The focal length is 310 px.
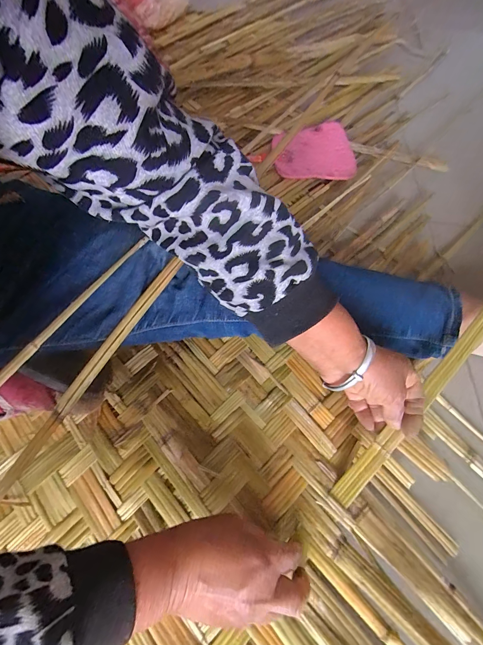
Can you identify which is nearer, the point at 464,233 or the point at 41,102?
the point at 41,102

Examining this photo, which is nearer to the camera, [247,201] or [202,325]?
[247,201]

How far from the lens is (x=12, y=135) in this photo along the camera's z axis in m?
0.152

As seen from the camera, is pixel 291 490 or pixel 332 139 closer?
pixel 291 490

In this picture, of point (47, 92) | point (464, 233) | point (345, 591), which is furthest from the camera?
point (464, 233)

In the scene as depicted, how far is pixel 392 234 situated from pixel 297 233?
37.7 centimetres

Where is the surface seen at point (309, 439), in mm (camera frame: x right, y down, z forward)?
(81, 139, 364)

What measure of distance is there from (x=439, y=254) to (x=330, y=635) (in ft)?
1.831

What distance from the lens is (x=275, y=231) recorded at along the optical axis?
10.21 inches

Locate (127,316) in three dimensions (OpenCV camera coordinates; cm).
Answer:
(-11.9, -0.7, 31.9)

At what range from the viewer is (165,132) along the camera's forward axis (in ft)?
0.653

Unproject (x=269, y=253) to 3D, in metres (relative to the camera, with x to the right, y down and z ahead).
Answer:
(0.024, -0.058, 0.257)

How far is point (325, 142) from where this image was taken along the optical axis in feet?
2.020

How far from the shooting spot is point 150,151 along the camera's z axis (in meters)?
0.189

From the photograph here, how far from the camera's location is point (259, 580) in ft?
0.808

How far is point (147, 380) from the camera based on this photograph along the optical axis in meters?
0.389

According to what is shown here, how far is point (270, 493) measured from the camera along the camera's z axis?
338 millimetres

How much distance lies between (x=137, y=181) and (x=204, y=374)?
0.249 meters

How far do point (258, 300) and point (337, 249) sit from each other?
0.307 meters

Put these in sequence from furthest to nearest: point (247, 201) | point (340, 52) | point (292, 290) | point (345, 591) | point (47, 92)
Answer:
point (340, 52)
point (345, 591)
point (292, 290)
point (247, 201)
point (47, 92)

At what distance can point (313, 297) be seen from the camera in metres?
0.278

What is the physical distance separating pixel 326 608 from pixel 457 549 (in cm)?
17.1

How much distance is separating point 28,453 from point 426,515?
0.437m
